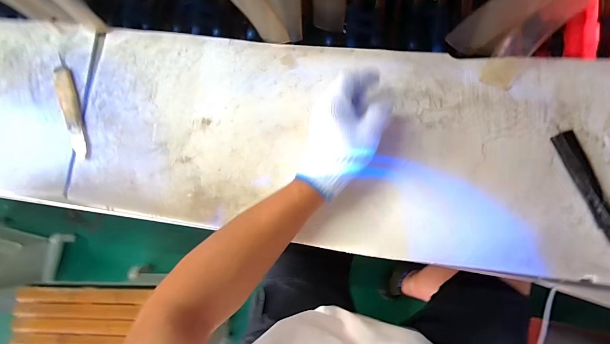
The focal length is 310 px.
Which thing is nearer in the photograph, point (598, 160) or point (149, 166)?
point (598, 160)

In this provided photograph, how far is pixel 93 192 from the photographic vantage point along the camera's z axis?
1.659ft

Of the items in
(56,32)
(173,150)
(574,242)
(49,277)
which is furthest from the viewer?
(49,277)

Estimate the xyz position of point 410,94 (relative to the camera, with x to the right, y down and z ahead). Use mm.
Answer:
(154, -112, 453)

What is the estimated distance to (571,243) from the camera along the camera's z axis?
0.393 m

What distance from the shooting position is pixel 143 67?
53.2 cm

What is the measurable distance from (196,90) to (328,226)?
12.07 inches

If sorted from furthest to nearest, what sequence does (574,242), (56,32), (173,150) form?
(56,32) > (173,150) > (574,242)

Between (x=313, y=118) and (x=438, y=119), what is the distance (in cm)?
18.4

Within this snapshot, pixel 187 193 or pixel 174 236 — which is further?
pixel 174 236

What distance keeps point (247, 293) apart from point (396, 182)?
0.818 ft

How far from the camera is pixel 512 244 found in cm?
40.5

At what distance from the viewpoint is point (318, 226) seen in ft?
1.441

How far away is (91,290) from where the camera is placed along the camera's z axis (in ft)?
2.471

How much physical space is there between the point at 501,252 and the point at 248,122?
1.325 ft

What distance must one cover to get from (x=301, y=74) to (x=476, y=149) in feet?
0.914

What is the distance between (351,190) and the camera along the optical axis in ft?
1.471

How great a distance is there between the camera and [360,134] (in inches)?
14.36

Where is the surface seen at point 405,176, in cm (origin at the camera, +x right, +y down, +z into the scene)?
(14.4, 0.7, 44.2)

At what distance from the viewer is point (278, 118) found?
485 mm

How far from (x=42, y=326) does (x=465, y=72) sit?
3.468ft

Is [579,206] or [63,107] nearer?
[579,206]

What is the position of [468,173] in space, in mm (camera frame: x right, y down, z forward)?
(229, 3, 429)
